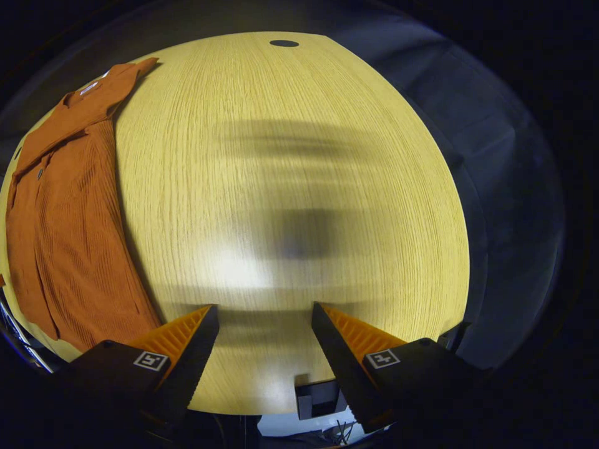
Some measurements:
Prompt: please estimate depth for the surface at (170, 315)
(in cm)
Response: About 12.3 centimeters.

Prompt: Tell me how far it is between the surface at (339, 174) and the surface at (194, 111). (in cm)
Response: Somewhere around 16.8 centimeters.

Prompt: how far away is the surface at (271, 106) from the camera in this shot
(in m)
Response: The camera is 0.174 meters from the surface at (271, 106).

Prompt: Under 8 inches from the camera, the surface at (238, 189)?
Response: yes

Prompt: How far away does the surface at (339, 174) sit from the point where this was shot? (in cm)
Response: Roughly 16.8 centimeters.

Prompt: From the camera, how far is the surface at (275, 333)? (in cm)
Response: I'd estimate 13.5 centimeters.

